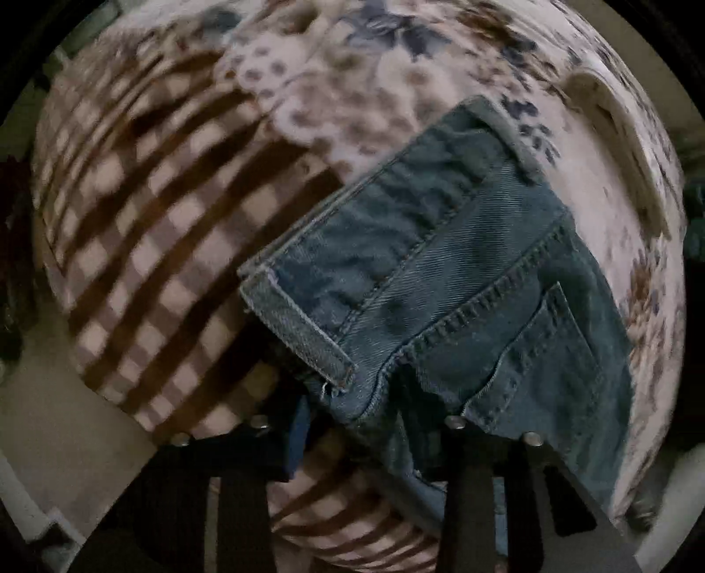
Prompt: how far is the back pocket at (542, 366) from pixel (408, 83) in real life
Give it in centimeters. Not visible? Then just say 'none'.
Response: 20.3 cm

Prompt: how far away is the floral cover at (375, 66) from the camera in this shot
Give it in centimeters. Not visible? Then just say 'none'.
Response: 13.6 cm

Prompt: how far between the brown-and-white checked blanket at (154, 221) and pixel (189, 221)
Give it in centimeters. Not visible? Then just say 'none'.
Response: 2.3 cm

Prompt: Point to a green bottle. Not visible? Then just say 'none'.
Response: none

